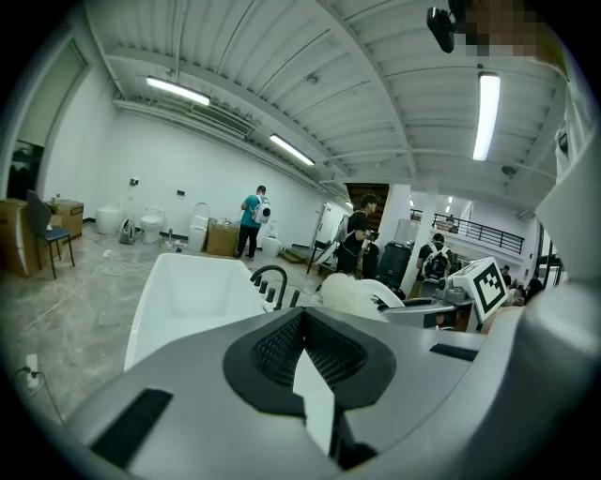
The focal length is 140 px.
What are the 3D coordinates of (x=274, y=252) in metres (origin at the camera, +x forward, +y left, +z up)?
(3.889, 0.767, -0.348)

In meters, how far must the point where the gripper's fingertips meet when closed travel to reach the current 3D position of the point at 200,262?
1.283

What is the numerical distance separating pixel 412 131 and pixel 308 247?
449.7 cm

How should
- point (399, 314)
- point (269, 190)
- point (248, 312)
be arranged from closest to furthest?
point (399, 314) → point (248, 312) → point (269, 190)

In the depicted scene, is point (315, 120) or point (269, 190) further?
point (269, 190)

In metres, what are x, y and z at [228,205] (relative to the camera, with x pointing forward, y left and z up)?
(3.229, 1.812, 0.849)

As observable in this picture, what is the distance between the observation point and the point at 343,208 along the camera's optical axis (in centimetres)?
576.2

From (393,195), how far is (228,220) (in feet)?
13.548

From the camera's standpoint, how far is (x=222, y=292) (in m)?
1.118

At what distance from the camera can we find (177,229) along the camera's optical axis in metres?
2.587

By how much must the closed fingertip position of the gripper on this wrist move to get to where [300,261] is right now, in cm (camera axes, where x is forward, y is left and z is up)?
(386.4, 4.7, -53.9)

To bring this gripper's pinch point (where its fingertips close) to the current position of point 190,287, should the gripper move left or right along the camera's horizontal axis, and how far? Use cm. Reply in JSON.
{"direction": "left", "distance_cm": 91.8}

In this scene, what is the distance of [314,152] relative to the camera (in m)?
2.932

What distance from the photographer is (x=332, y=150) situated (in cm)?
280.0

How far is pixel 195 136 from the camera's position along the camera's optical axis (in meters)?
2.299

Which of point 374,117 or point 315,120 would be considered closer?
point 374,117

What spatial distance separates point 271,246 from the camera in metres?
3.854

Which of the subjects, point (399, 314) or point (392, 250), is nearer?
point (399, 314)

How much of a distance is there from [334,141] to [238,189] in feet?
8.177

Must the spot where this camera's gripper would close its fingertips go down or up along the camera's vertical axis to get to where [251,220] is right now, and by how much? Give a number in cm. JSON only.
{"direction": "up", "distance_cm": 43.9}

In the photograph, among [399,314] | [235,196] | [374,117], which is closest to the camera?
[399,314]

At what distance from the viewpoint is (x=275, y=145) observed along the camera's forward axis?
323.1cm

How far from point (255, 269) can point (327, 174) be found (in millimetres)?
3349

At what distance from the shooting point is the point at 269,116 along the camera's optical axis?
73.13 inches

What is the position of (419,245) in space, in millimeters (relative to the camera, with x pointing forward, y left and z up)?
(2221, -2177, -94)

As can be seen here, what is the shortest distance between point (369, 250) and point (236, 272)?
1.780 meters

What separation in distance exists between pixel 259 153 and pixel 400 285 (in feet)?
13.713
